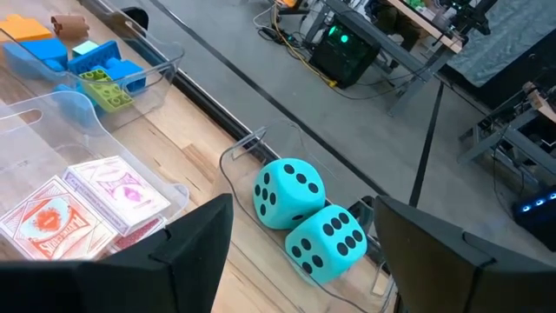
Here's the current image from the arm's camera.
Looking through the wrist camera, on which side of the gripper would you find the green brick at pixel (110, 96): right or left?
left

If you pan a magnifier downward starting at the photo's top edge, which of the dice at pixel (288, 189) or the green brick at pixel (110, 96) does it pass over first?
the green brick

If a crop box centered on the dice at pixel (288, 189) were slid until it was centered on the green brick at pixel (110, 96), would it slide left or right?
left

Ranked by vertical place in the image, with rank 1 nearest the top edge, which of the green brick at pixel (110, 96) or the dice at pixel (288, 189) has the higher-numbered rank?
the dice

